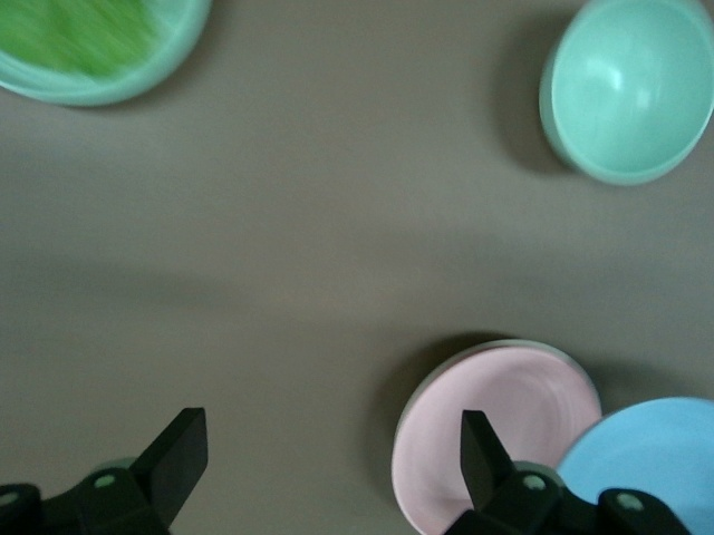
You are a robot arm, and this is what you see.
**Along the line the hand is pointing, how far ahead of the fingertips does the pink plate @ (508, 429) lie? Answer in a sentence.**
The remaining forward travel before the fingers are even with the pink plate @ (508, 429) is 213 millimeters.

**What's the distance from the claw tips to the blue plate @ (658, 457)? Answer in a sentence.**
The blue plate @ (658, 457) sits 327 millimeters from the gripper's fingertips.

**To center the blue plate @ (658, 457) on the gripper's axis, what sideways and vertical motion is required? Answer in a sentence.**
Aligning the claw with the blue plate @ (658, 457) in the gripper's own frame takes 253 millimeters right and 105 millimeters down.

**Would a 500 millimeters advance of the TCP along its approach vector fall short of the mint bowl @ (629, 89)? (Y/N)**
N

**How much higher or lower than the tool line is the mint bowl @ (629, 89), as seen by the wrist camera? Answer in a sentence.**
For the arm to point straight at the mint bowl @ (629, 89), its up/down shift in the gripper's own frame is 196 millimeters up.

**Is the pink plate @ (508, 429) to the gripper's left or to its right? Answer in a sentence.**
To reach the pink plate @ (508, 429), the hand has to go right.

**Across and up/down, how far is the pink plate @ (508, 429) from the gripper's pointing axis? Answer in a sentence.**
In the tool frame, pointing the fingers straight at the pink plate @ (508, 429) calls for a shift of 142 millimeters right and 98 millimeters down.

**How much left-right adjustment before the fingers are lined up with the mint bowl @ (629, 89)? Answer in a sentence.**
The arm's lateral step to align the jaws with the mint bowl @ (629, 89) is 232 millimeters right.

